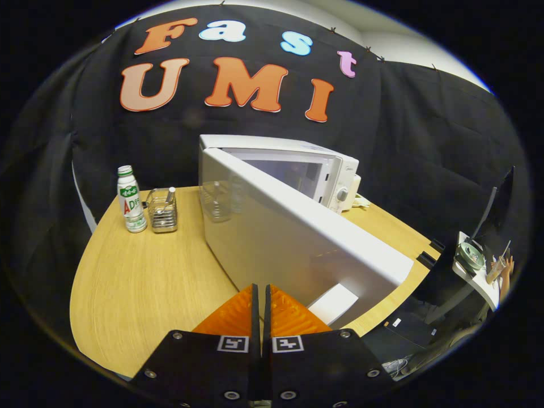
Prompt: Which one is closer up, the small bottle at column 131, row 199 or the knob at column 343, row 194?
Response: the small bottle

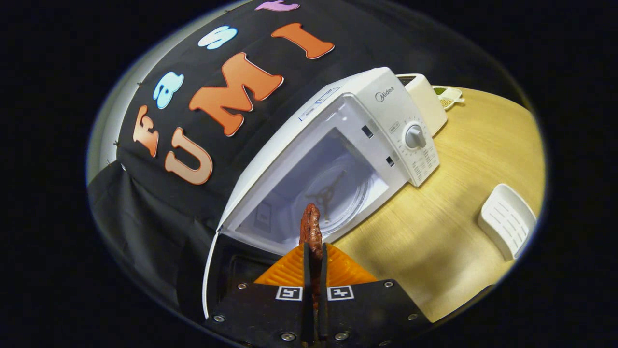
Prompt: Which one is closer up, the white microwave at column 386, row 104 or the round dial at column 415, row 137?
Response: the white microwave

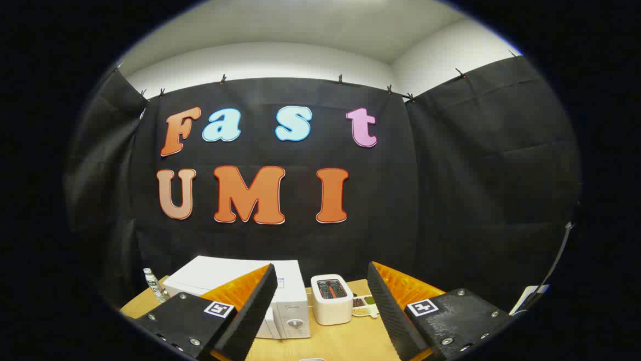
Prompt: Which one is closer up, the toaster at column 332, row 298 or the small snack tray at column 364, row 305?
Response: the toaster

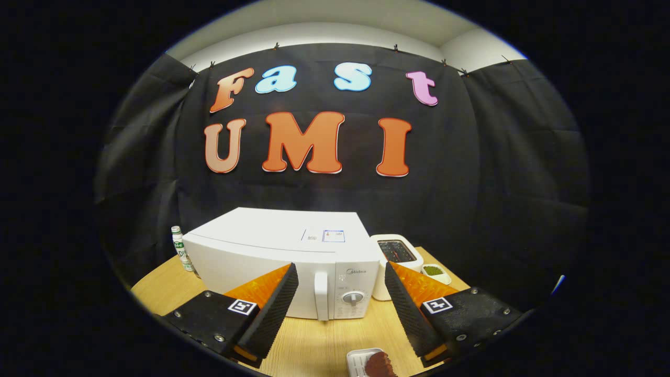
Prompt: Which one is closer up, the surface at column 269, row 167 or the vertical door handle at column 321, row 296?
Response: the vertical door handle at column 321, row 296

